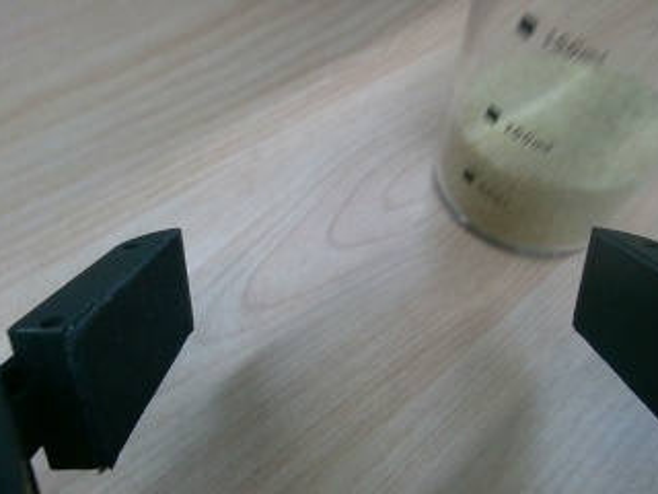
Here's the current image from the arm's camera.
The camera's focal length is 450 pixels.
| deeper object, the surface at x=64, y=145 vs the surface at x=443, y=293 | the surface at x=64, y=145 |
